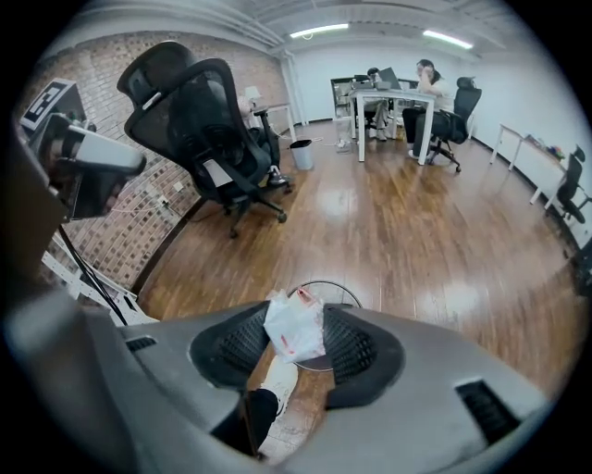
nearer the camera, the surface at 318,158 or the surface at 424,206:
the surface at 424,206
nearer the camera, the surface at 413,210 or the surface at 183,229:
the surface at 413,210
nearer the camera, the surface at 274,127 or the surface at 268,129:
the surface at 268,129
the surface at 275,258 camera depth:
30.5 inches
straight-line distance the surface at 183,229 to the surface at 424,206:
85.2 inches
the surface at 274,127 / the surface at 318,158 distance:
95.0 inches
